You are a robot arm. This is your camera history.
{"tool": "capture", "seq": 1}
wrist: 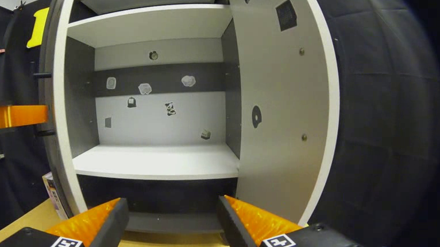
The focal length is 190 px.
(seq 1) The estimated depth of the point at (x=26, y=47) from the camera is 57.2 centimetres.
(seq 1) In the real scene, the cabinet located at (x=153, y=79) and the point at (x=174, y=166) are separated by 38.7 centimetres, point to point.
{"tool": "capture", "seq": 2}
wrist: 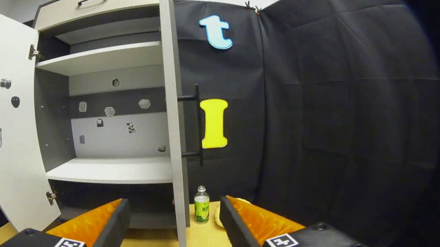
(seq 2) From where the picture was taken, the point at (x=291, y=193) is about 101.3 centimetres away.
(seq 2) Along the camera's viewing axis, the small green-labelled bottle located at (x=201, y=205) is 69.0 centimetres out.
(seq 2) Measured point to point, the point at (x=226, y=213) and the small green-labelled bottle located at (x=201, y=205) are 63.5 centimetres apart.
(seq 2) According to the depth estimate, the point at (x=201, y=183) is 110.2 centimetres from the camera.
